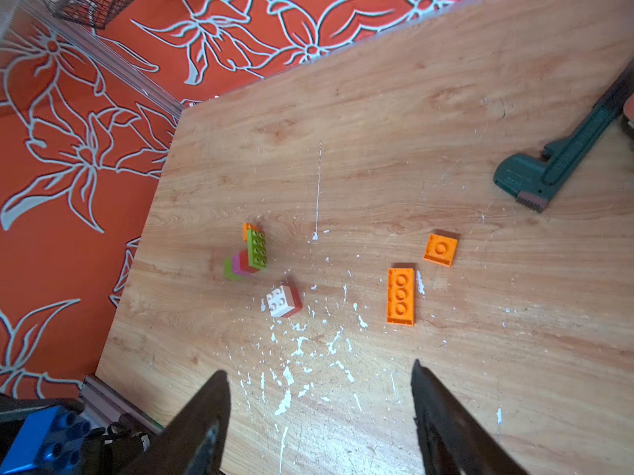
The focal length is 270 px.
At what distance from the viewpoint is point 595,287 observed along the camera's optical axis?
0.250 metres

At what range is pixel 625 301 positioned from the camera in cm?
23.8

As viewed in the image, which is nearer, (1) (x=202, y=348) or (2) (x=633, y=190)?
(2) (x=633, y=190)

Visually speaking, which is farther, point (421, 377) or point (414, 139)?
point (414, 139)

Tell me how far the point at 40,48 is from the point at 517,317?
1014mm

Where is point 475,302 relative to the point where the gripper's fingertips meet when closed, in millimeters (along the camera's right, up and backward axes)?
(176, -19, -201)

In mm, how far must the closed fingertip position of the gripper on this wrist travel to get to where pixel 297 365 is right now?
319

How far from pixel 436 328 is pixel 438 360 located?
0.032m

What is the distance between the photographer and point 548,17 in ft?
1.106

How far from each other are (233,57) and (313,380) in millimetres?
678

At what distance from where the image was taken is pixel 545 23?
337 mm

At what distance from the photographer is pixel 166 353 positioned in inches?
21.52

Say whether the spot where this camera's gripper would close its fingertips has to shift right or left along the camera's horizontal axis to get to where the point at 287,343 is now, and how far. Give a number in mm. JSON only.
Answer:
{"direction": "left", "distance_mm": 46}

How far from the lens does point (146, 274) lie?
26.25 inches

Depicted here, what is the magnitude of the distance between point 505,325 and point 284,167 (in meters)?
0.415

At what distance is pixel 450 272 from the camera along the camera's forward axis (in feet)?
1.045

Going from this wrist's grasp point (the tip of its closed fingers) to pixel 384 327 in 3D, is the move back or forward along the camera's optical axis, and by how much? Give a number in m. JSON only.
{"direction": "forward", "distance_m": 0.245}

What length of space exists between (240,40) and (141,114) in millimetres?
397

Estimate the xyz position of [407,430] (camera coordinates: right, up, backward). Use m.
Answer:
(0.101, -0.199, -0.298)

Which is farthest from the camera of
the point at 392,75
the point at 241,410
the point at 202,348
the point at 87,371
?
the point at 87,371

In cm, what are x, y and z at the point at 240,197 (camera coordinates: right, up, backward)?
(-16.2, 8.0, -56.4)

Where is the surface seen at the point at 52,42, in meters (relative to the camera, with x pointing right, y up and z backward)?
(-0.614, 0.424, -0.616)

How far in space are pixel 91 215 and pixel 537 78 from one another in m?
0.937

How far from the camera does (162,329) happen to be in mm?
574

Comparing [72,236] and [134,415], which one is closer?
[134,415]

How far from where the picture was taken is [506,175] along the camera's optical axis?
29.6 centimetres

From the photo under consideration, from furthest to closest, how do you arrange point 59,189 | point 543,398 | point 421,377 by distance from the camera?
1. point 59,189
2. point 543,398
3. point 421,377
